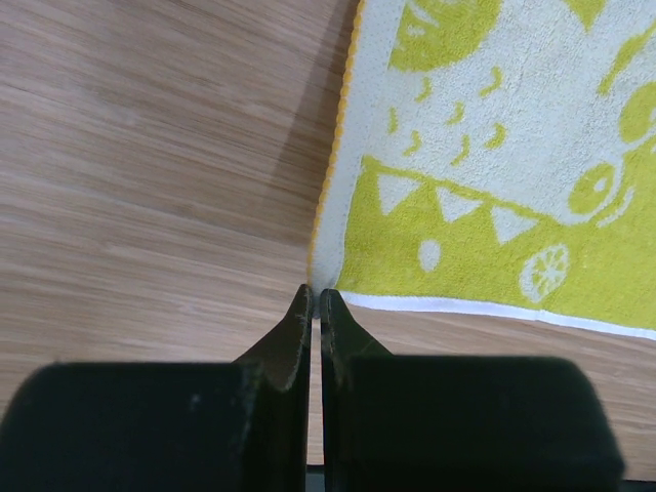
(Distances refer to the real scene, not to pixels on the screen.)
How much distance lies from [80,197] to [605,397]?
1.111 feet

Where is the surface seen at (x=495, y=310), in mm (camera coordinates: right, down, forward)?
(85, 32, 205)

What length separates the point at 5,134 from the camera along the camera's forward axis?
0.127 metres

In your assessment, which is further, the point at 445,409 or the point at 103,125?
the point at 103,125

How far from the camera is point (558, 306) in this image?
0.217 meters

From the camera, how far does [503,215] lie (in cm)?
18.1

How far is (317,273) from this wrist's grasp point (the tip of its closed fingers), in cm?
1.1

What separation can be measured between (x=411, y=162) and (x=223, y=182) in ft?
0.239

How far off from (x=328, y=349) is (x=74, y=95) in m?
0.114

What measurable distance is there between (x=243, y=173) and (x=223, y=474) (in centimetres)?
13.2

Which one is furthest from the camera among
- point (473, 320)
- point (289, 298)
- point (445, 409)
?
point (473, 320)

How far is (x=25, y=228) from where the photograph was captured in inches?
5.59

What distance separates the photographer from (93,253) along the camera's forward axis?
5.99 inches

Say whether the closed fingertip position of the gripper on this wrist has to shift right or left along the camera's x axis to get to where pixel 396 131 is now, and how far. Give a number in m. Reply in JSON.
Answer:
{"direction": "right", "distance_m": 0.029}

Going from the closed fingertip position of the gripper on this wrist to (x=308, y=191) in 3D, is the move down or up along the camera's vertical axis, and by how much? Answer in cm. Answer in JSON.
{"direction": "up", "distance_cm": 4.1}

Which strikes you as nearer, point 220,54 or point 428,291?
point 220,54

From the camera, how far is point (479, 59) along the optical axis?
0.480 feet

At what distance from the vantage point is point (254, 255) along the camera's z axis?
0.168 m

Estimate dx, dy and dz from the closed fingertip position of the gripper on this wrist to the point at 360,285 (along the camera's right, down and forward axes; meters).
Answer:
(0.017, -0.002, 0.028)

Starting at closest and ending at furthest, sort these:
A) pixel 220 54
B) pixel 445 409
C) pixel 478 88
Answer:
pixel 445 409 → pixel 220 54 → pixel 478 88

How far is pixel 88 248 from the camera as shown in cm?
15.1

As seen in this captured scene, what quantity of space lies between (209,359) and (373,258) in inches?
3.55

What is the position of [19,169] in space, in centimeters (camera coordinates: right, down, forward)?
(-10.3, -2.6, 13.3)

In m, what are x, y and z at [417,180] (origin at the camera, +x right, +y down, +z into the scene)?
(0.036, -0.027, 0.163)

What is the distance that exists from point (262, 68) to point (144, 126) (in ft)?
0.147

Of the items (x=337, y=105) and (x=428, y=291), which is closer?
(x=337, y=105)

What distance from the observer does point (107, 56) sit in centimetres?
12.4
